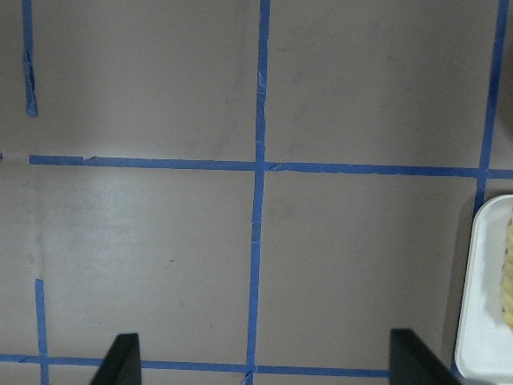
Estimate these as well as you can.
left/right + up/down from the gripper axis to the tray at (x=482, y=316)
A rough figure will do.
You'd move 27 cm right and 11 cm down.
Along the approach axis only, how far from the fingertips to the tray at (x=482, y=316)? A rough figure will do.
29 cm along the approach axis.
